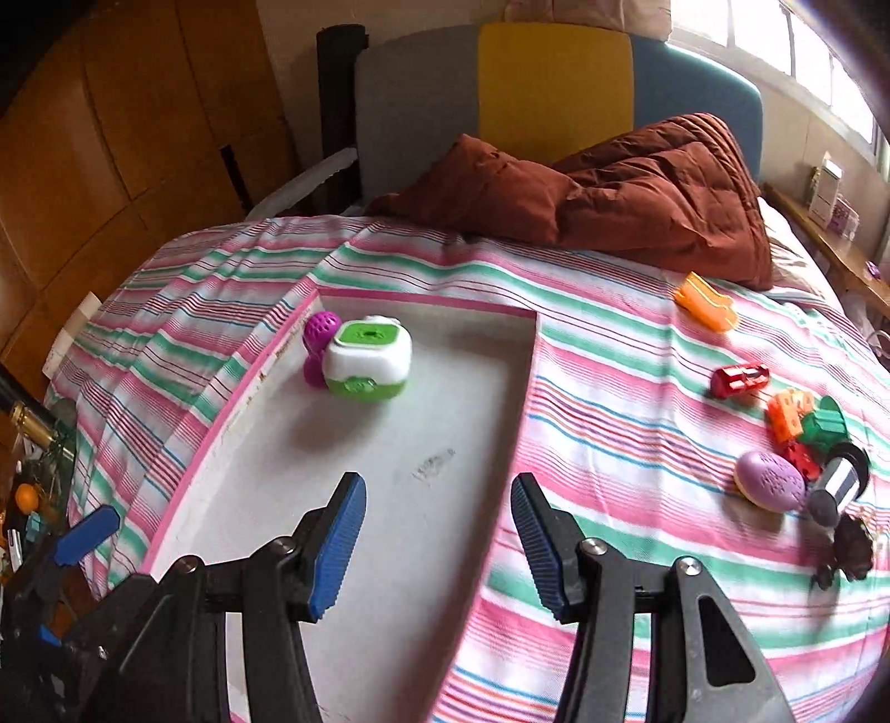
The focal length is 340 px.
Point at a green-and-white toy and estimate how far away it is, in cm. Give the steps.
Position in the image: (366, 362)
Opposite edges: (326, 348), (409, 365)
Apparent size = √((409 - 326)² + (365 - 348)²) = 85 px
Real size ≈ 4.9 cm
Depth = focal length × real size / apparent size = 340 × 4.9 / 85 = 19.6 cm
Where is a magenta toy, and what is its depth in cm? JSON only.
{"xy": [322, 325], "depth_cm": 22.1}
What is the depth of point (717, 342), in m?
0.23
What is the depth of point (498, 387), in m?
0.22
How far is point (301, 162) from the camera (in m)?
1.16
